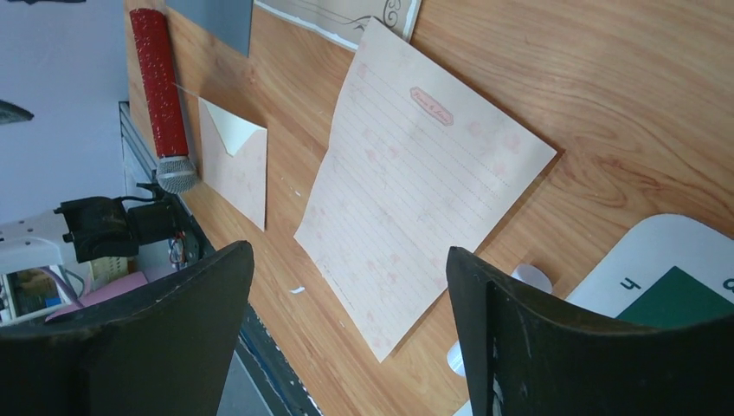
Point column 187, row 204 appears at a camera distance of 58.1 cm.
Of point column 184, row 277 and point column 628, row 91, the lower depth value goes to point column 184, row 277.
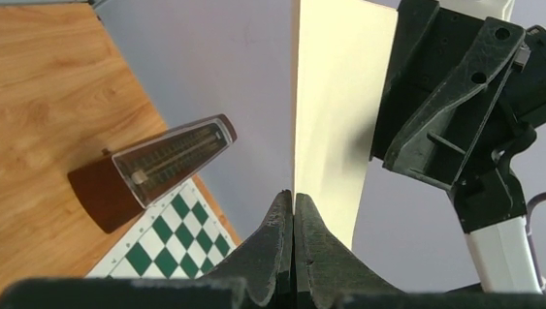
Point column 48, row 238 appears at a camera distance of 47.4 cm.
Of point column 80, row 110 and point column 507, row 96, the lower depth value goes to point column 507, row 96.
